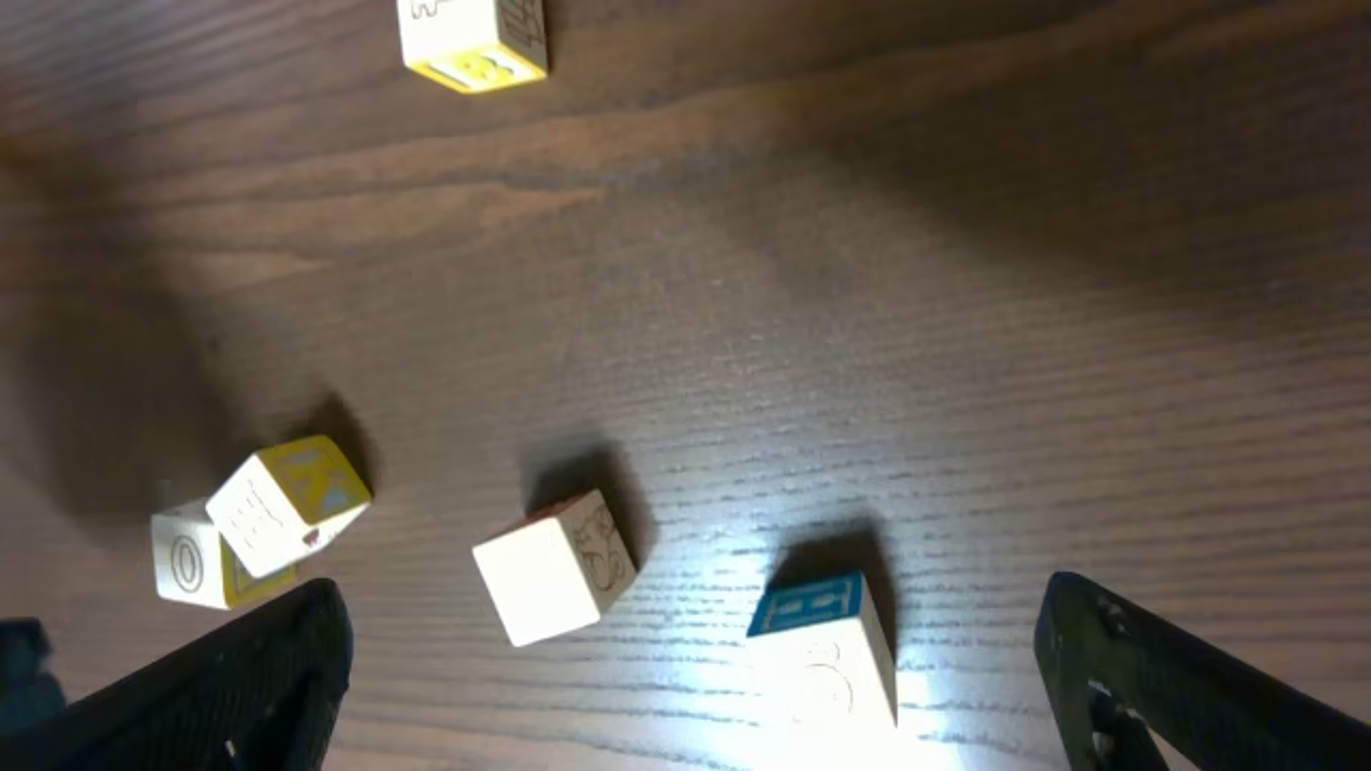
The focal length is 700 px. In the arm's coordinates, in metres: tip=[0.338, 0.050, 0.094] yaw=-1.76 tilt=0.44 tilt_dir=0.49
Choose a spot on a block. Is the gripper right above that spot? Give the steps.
Block: at (553, 564)
Where the gripper would land: (788, 475)
Gap right in the image ≈ -0.059 m
Gap up in the image ≈ -0.022 m
Image right, in the arm's axes = (cos(yaw), sin(yaw)) = (cos(-1.76), sin(-1.76)) = (-0.188, -0.982)
Image up, in the arm's axes = (-sin(yaw), cos(yaw)) = (0.982, -0.188)
Move = gap right × image right + gap up × image up = -0.059 × (-0.188, -0.982) + (-0.022) × (0.982, -0.188) = (-0.011, 0.062) m
New position = tip + move = (0.338, 0.050) + (-0.011, 0.062) = (0.327, 0.112) m
Length of the move = √((-0.011)² + 0.062²) = 0.063 m
Lined up (within 0.02 m)? 0.063 ≥ 0.02, so no
